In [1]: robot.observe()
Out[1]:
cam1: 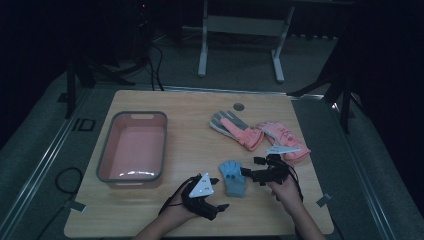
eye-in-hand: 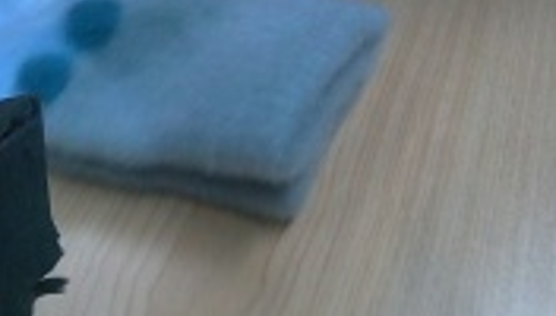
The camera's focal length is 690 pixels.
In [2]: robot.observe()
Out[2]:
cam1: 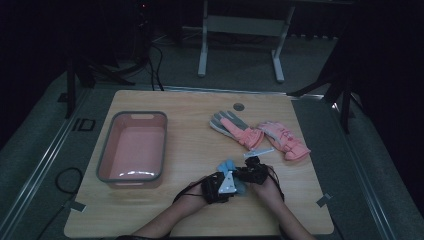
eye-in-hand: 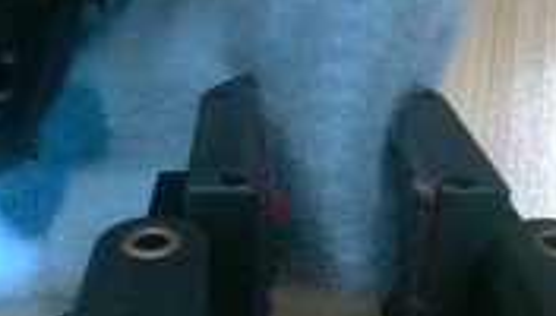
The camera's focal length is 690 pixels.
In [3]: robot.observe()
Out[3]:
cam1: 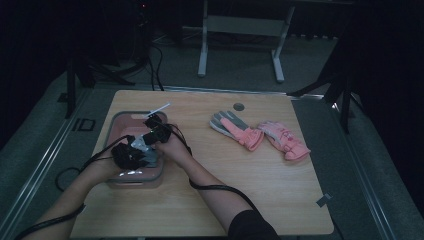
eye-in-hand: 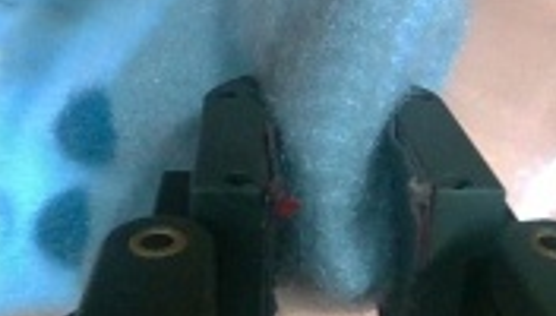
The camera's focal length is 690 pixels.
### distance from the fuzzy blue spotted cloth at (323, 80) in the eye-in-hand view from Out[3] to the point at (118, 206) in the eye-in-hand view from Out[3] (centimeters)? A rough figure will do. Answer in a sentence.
The real-world distance between the fuzzy blue spotted cloth at (323, 80) in the eye-in-hand view from Out[3] and the point at (118, 206) in the eye-in-hand view from Out[3] is approximately 4 centimetres.

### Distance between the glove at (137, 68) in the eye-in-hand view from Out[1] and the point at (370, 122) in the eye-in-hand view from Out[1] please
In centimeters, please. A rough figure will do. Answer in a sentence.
The glove at (137, 68) in the eye-in-hand view from Out[1] and the point at (370, 122) in the eye-in-hand view from Out[1] are 6 centimetres apart.

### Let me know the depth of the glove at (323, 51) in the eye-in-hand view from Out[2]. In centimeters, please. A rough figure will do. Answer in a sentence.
The glove at (323, 51) in the eye-in-hand view from Out[2] sits 9 centimetres from the camera.

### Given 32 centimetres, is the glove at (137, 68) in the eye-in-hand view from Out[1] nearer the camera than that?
yes

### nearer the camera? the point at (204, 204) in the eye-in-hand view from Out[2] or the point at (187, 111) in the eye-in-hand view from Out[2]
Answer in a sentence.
Looking at the point at (204, 204) in the eye-in-hand view from Out[2] and the point at (187, 111) in the eye-in-hand view from Out[2], what sits nearer the lens is the point at (204, 204) in the eye-in-hand view from Out[2].

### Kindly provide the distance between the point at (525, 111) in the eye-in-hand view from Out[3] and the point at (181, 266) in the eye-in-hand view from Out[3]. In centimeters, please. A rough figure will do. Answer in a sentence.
distance from the point at (525, 111) in the eye-in-hand view from Out[3] to the point at (181, 266) in the eye-in-hand view from Out[3] is roughly 10 centimetres

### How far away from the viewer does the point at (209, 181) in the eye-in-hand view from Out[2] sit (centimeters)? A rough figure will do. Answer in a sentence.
The z-distance from the camera to the point at (209, 181) in the eye-in-hand view from Out[2] is 7 centimetres.

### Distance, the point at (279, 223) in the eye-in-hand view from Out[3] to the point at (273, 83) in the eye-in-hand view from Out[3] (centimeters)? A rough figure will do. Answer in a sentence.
The distance from the point at (279, 223) in the eye-in-hand view from Out[3] to the point at (273, 83) in the eye-in-hand view from Out[3] is 2 centimetres.

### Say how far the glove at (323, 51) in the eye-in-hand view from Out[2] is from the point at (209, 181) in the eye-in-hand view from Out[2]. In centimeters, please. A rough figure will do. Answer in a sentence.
distance from the glove at (323, 51) in the eye-in-hand view from Out[2] to the point at (209, 181) in the eye-in-hand view from Out[2] is roughly 3 centimetres

